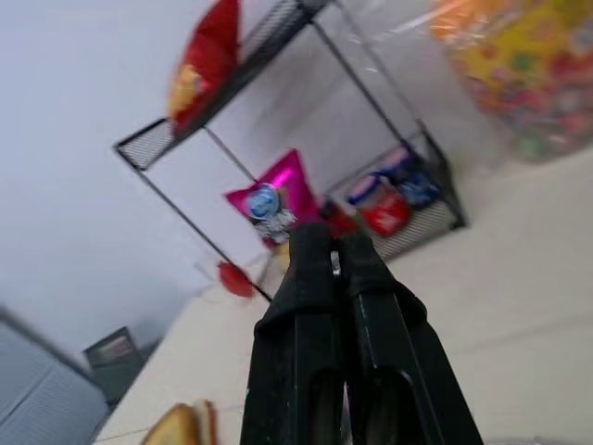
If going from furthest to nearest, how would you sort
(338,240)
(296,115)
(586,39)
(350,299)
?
(296,115), (586,39), (338,240), (350,299)

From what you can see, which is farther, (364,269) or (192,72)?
(192,72)

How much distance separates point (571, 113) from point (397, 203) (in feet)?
0.705

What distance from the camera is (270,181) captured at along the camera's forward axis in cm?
51.7

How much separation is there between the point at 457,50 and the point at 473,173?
0.176 metres

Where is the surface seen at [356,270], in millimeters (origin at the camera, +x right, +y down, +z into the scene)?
(13, 10, 75)

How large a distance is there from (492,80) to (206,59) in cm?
30.6

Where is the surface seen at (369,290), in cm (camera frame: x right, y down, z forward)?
(1.5, 1.3, 6.8)

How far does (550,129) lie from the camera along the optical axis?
38.0 cm

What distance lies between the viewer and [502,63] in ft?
1.173

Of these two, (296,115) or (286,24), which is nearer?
(286,24)

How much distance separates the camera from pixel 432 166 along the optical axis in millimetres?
497

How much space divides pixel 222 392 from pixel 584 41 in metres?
0.590

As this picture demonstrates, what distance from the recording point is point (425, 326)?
69 mm

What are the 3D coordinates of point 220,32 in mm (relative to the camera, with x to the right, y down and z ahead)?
(-82, -220, 419)

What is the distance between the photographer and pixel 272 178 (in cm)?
51.5

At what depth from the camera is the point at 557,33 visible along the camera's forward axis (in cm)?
32.8

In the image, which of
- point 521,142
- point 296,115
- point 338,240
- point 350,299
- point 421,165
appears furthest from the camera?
point 296,115

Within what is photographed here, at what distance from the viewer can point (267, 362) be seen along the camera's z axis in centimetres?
6.2

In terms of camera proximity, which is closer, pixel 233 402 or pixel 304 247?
pixel 304 247

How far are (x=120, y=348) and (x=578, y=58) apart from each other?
1295 millimetres

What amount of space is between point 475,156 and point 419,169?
0.078 m

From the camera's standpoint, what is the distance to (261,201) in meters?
0.524
